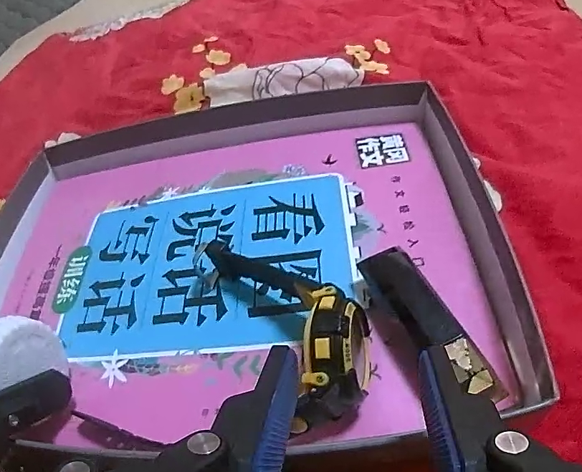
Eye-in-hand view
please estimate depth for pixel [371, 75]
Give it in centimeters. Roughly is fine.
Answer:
Depth: 35 cm.
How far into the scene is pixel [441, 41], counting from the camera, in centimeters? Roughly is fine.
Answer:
40 cm or so.
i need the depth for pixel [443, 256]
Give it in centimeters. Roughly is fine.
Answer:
Maybe 21 cm.
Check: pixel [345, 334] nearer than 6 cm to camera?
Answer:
no
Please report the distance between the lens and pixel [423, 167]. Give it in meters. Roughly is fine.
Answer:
Close to 0.26 m.
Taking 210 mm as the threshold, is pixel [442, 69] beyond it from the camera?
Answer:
yes
